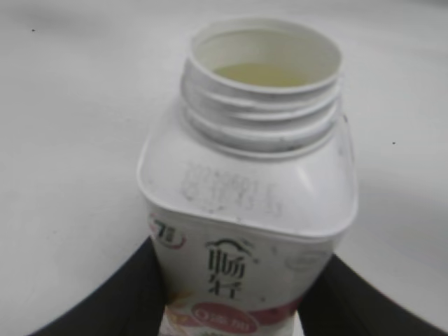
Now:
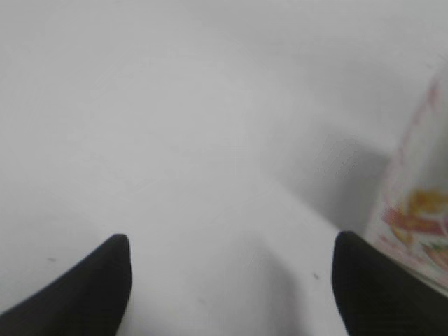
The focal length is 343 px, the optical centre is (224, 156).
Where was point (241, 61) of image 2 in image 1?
[24, 131]
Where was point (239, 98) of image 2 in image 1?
[20, 178]
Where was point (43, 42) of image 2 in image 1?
out of view
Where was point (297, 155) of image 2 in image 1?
[91, 232]
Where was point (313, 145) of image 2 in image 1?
[111, 215]
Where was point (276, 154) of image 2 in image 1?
[66, 239]
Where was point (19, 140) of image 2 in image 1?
out of view
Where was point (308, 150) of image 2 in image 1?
[104, 223]
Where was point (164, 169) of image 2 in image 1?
out of view
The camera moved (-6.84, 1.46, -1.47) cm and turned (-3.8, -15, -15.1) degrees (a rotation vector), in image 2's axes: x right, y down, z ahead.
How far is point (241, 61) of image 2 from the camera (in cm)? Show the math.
Same point in image 1: (24, 131)
Lens distortion: small
Without the rotation = (24, 131) rotated by (3.8, 15, 15.1) degrees = (143, 76)
Shift in x = 143 − 241 = -98 px
Pixels from centre = 143 − 224 = -81 px
Depth = (focal length × move right − pixels from centre × move ahead) ÷ shift = (343 × (-6.84) − (-81) × (-1.47)) ÷ (-98) = (-2346.12 − 119.07) ÷ (-98) = -2465.19 ÷ (-98) = 25.2 cm
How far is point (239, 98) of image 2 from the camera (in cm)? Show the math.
Same point in image 1: (20, 178)
Lens distortion: small
Without the rotation = (20, 178) rotated by (3.8, 15, 15.1) degrees = (130, 117)
Shift in x = 130 − 239 = -109 px
Pixels from centre = 130 − 224 = -94 px
Depth = (focal length × move right − pixels from centre × move ahead) ÷ shift = (343 × (-6.84) − (-94) × (-1.47)) ÷ (-109) = (-2346.12 − 138.18) ÷ (-109) = -2484.3 ÷ (-109) = 22.8 cm
